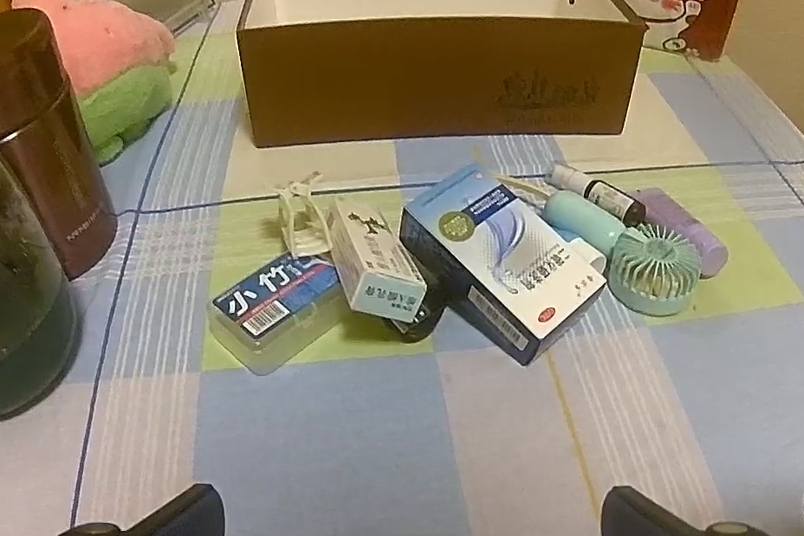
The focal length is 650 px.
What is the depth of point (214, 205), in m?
0.50
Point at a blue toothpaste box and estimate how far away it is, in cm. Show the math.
Location: (509, 273)
Edges: (425, 191), (565, 327)
Apparent span = √((565 − 425)² + (327 − 191)²) = 195 px
Physical span ≈ 12.0 cm
Distance = focal length × physical span ÷ apparent span = 650 × 12.0 ÷ 195 = 40.0 cm
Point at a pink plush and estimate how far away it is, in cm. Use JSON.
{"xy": [106, 39], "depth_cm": 46.4}
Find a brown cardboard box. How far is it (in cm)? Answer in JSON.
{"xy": [366, 39], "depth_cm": 47.4}
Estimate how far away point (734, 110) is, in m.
0.62
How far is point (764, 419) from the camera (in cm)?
37.1
